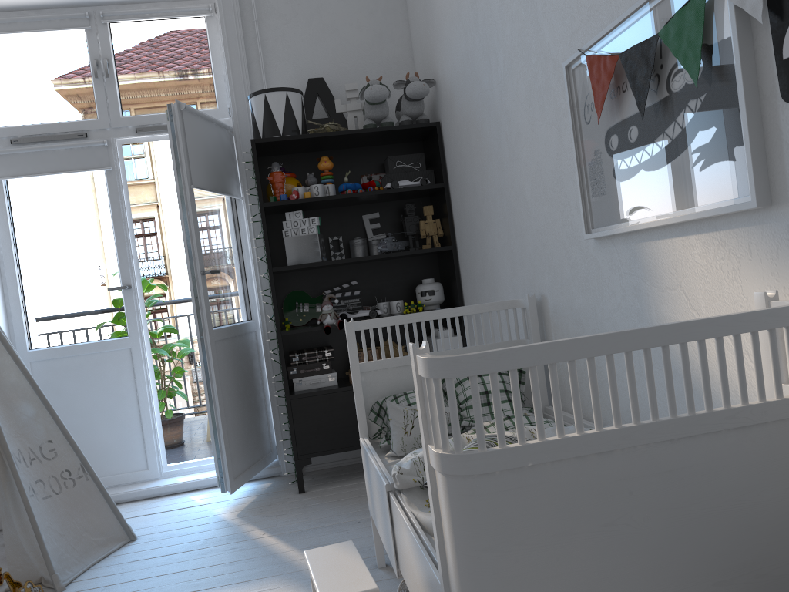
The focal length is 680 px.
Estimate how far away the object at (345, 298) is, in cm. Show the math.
Opposite edges: (323, 292), (367, 315)
True size ≈ 25.6 cm
Size in the image = sqrt((367 - 323)^2 + (315 - 292)^2) = 50 px
Distance = focal length * true size / size in the image = 680 * 25.6 / 50 = 348.2 cm
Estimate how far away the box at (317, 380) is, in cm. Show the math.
Opposite edges: (293, 385), (337, 378)
True size ≈ 22.3 cm
Size in the image = sqrt((337 - 293)^2 + (385 - 378)^2) = 45 px
Distance = focal length * true size / size in the image = 680 * 22.3 / 45 = 337.0 cm
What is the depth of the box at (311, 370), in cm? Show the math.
Opposite edges: (288, 372), (332, 365)
True size ≈ 22.2 cm
Size in the image = sqrt((332 - 288)^2 + (372 - 365)^2) = 45 px
Distance = focal length * true size / size in the image = 680 * 22.2 / 45 = 335.5 cm
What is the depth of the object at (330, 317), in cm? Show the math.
Opposite edges: (328, 295), (340, 329)
True size ≈ 17.5 cm
Size in the image = sqrt((340 - 328)^2 + (329 - 295)^2) = 36 px
Distance = focal length * true size / size in the image = 680 * 17.5 / 36 = 330.6 cm
